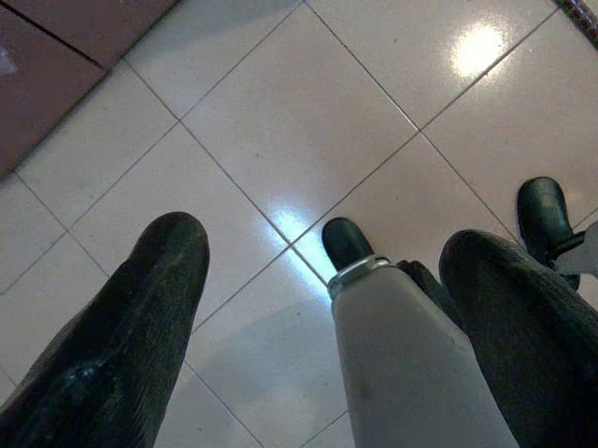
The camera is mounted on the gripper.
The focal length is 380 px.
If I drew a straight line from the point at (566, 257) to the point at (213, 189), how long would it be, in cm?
58.2 cm
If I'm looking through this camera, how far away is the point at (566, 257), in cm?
57.8 cm
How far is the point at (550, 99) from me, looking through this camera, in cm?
59.8 cm
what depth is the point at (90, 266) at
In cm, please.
69.0 cm
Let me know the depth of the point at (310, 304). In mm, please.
663 mm
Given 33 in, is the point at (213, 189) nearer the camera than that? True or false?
True
